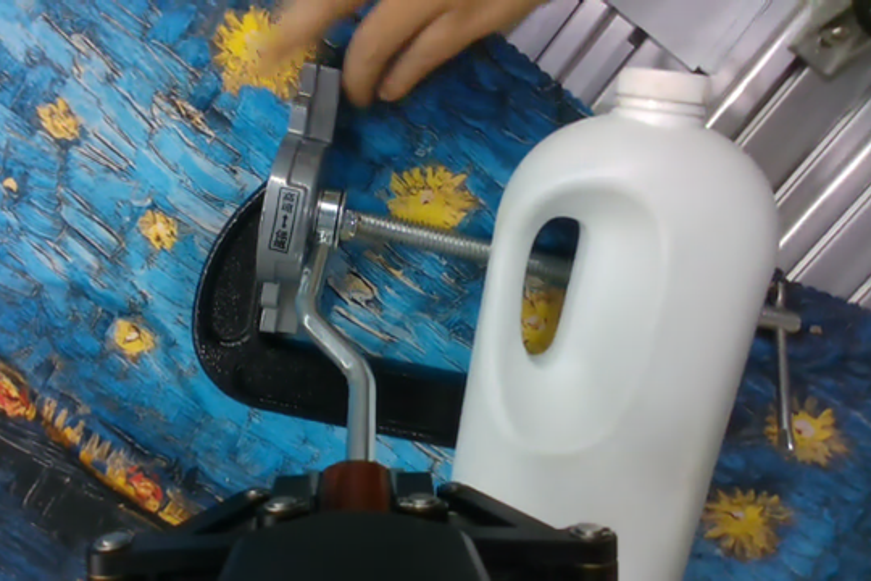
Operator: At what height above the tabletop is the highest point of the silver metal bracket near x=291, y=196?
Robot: 8.6 cm.
